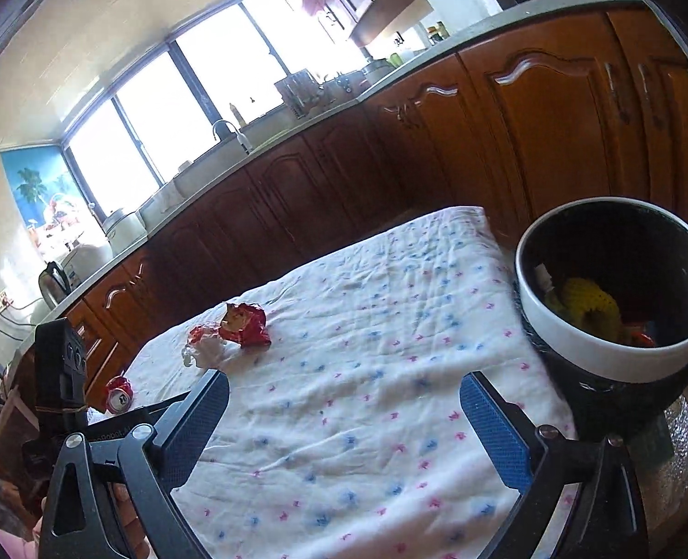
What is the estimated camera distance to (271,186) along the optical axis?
1433 millimetres

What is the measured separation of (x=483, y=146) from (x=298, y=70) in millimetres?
1656

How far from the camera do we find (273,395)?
10.41 inches

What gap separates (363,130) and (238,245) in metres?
0.949

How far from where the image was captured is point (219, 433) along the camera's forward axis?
250 millimetres

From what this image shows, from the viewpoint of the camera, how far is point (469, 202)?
0.969 metres

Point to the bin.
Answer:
[607, 343]

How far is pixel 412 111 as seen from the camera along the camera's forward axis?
92.1 cm

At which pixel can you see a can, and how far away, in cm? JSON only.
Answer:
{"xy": [119, 392], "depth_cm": 41.4}

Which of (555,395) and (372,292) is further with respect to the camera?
(372,292)

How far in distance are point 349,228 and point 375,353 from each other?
140.8 cm

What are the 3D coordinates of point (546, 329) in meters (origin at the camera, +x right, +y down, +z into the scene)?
(0.137, 0.032, 0.154)

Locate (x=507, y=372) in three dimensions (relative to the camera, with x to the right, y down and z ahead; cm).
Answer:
(11.1, 6.2, 16.2)

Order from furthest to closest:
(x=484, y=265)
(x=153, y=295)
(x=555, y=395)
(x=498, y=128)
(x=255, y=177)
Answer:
(x=255, y=177)
(x=153, y=295)
(x=498, y=128)
(x=484, y=265)
(x=555, y=395)

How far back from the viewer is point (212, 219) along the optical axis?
1440 mm

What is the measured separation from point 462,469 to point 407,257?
266mm

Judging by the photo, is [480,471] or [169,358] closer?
[480,471]

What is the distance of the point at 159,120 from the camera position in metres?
1.620

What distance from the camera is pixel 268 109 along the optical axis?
67.36 inches
